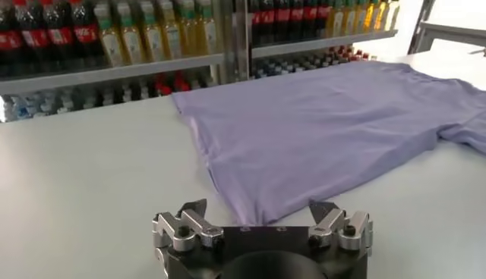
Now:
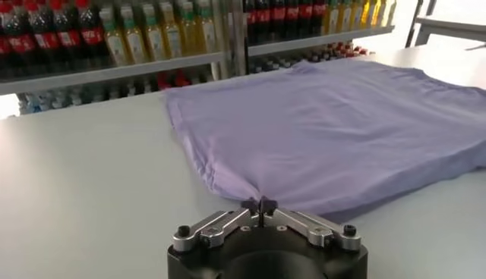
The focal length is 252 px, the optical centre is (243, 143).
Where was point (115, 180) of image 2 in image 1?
[122, 204]
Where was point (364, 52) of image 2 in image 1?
[367, 56]
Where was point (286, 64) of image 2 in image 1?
[288, 67]
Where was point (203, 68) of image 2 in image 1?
[202, 70]
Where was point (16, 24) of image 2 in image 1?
[1, 19]
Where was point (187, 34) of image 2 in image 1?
[187, 34]
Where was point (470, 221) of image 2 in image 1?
out of view
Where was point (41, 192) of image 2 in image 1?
[30, 220]
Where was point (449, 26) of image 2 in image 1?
[455, 31]
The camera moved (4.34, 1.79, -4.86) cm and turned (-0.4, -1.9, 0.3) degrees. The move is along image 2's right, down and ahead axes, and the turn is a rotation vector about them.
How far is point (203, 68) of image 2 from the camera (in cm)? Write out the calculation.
In image 1: (202, 70)
Lens distortion: small
With the camera's turn undone = (202, 70) rotated by (0.4, 1.9, -0.3) degrees = (210, 69)
Shift in x = 210 − 203 = 7 px, too small to triangulate
Depth ≈ 128.1 cm
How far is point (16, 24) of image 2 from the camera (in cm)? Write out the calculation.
In image 1: (1, 19)
Lens distortion: small
With the camera's turn undone = (1, 19) rotated by (0.4, 1.9, -0.3) degrees = (15, 22)
Shift in y = 22 − 24 = -2 px, too small to triangulate
Depth ≈ 81.1 cm
